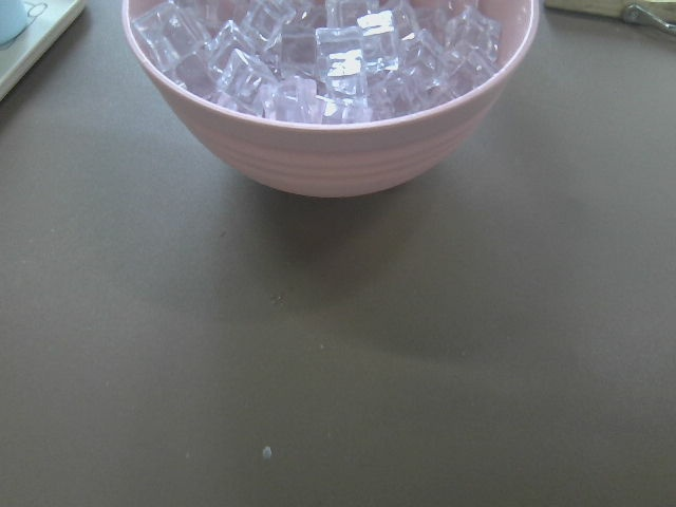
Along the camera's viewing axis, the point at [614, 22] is 38.1 cm out.
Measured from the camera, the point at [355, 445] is 22.3 cm away.
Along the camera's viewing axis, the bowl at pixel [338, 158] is 20.2 cm out.
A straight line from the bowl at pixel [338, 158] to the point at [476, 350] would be 12.0 cm long.
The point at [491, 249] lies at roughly 27.7 cm from the camera.
